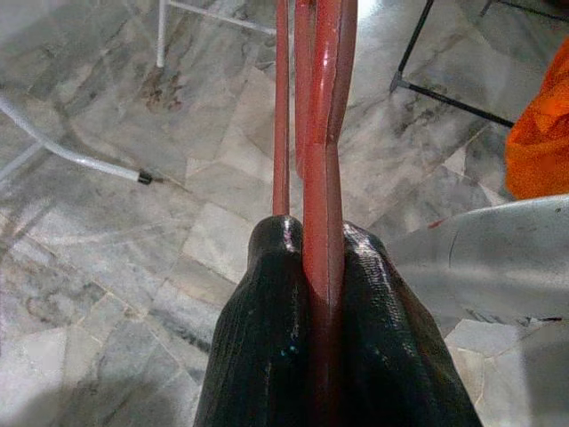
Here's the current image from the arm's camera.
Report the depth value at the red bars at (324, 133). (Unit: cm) 7.6
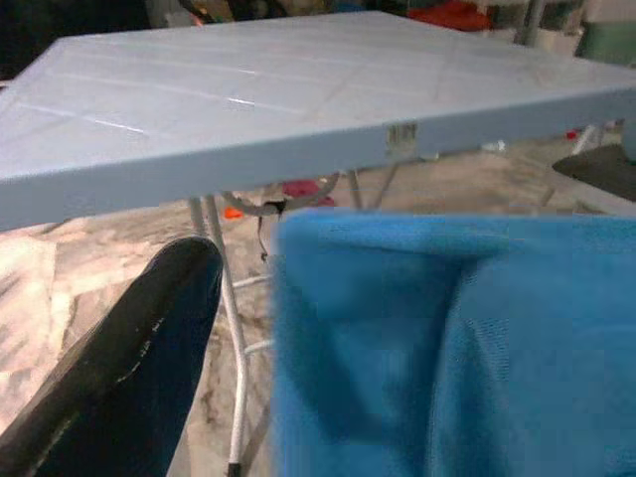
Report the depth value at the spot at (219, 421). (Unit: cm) 93.5
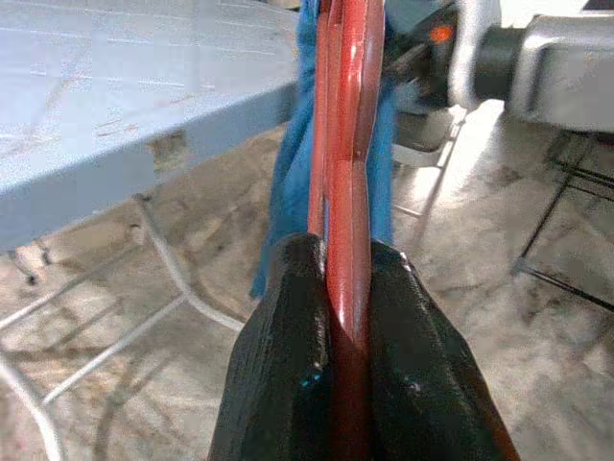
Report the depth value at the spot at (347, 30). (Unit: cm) 7.9
